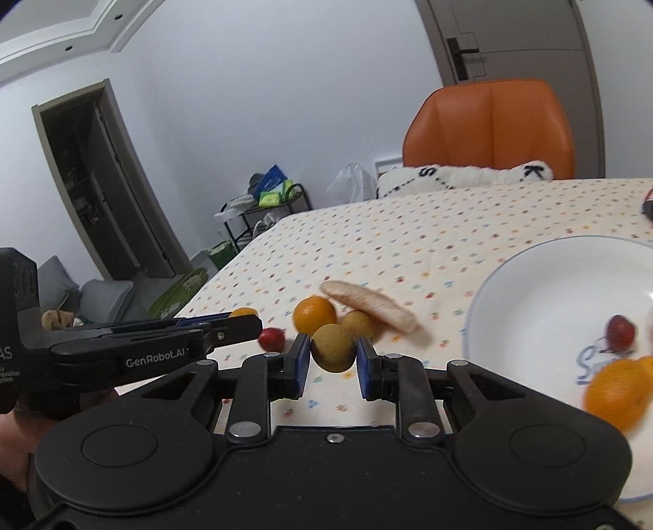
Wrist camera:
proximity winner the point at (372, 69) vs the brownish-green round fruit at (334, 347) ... The brownish-green round fruit at (334, 347).
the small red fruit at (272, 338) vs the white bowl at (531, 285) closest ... The white bowl.
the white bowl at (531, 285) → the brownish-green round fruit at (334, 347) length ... 16.2 centimetres.
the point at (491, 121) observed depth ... 64.2 centimetres.
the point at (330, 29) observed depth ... 130.5 centimetres.
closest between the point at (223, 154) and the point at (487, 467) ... The point at (487, 467).
